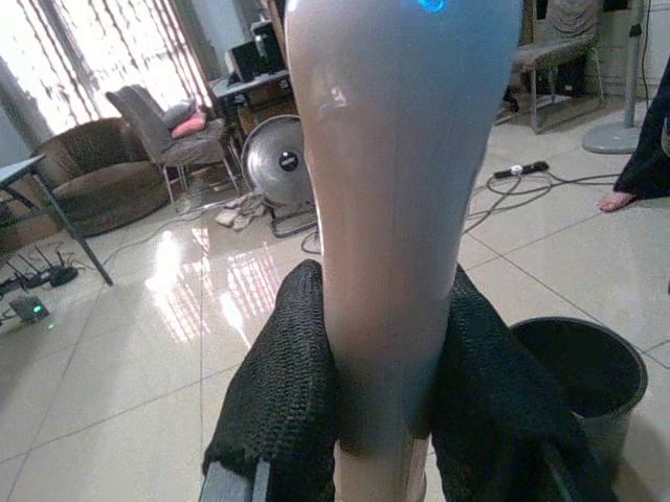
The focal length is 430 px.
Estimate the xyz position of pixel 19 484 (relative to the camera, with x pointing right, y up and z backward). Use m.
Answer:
(-0.825, -0.603, -1.095)

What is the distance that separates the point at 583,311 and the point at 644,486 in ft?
1.423

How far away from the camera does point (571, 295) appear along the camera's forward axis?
114.0cm

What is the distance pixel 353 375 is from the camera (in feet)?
0.218

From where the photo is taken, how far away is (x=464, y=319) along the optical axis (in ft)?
0.232

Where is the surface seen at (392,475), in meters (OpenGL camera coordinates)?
(0.010, -0.043, -0.082)

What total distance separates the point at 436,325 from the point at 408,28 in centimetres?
4.7

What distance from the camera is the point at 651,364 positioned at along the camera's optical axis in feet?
3.000

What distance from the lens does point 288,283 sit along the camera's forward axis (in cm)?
8.0

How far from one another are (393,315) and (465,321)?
1.8cm

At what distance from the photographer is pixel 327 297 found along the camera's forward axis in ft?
0.210

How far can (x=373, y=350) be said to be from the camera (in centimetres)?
6.3

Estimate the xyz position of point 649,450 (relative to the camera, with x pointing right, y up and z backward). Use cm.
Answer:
(56.6, -36.7, -78.3)

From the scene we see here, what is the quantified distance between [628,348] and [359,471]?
799 mm

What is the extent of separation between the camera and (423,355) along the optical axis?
0.065 m

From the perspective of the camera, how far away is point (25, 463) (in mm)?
1153
